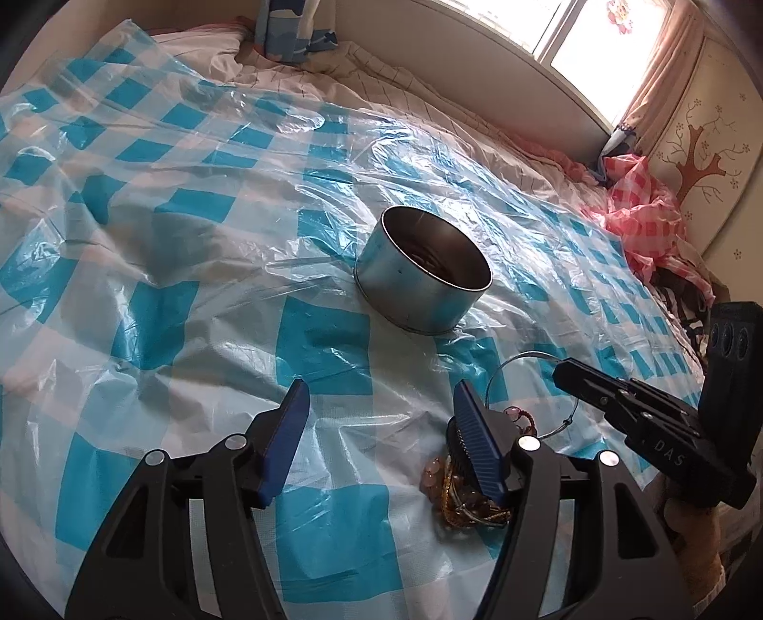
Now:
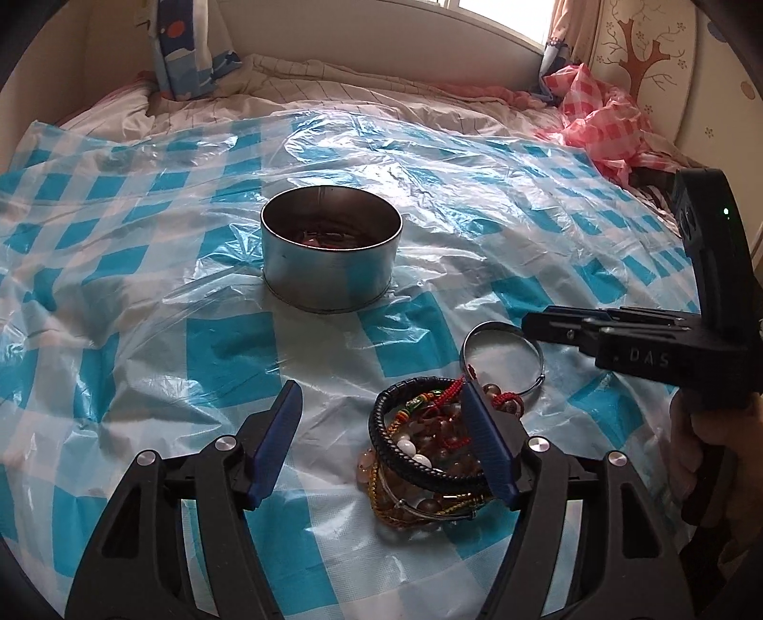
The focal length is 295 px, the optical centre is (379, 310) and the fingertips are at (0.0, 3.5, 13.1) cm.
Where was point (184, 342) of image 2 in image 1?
[279, 318]
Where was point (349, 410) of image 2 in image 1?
[424, 422]
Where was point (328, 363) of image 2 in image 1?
[410, 377]
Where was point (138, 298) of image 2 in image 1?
[233, 255]
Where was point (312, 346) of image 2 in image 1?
[397, 357]
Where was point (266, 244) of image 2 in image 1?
[375, 250]
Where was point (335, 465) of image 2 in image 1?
[407, 468]
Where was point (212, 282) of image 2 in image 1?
[311, 266]
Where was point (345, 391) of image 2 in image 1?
[423, 405]
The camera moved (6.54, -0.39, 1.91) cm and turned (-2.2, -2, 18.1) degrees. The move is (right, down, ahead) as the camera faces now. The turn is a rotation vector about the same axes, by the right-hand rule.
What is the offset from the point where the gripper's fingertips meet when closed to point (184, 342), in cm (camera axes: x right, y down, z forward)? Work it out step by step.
Same point in image 1: (279, 318)
Lens distortion: too large to triangulate
Estimated depth ≈ 14.3 cm
Right of the camera ≈ -11.3 cm
Down from the camera ≈ 1.8 cm
From the fingertips = (right, down, depth) - fingertips = (-11.3, 1.8, 14.3) - (0.0, 3.5, 13.1) = (-11.3, -1.7, 1.2) cm
Is that point where the fingertips would close? no
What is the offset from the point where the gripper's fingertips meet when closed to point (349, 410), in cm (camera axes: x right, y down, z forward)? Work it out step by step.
Same point in image 1: (424, 422)
Lens distortion: small
Without the rotation = (424, 422) rotated by (2.2, 2, -18.1) degrees = (465, 389)
Disparity in x = 465 - 349 = 116 px
Pixels from centre = 465 - 379 = 86 px
Depth = (focal length · move right - pixels from centre · move ahead) / disparity = (295 · 6.54 - 86 · 1.91) / 116 = (1929.3 - 164.26) / 116 = 1765.04 / 116 = 15.2 cm
Right of the camera ≈ -1.6 cm
Down from the camera ≈ 5.4 cm
From the fingertips = (right, down, depth) - fingertips = (-1.6, 5.4, 15.2) - (0.0, 3.5, 13.1) = (-1.6, 1.9, 2.1) cm
Is that point where the fingertips would close? no
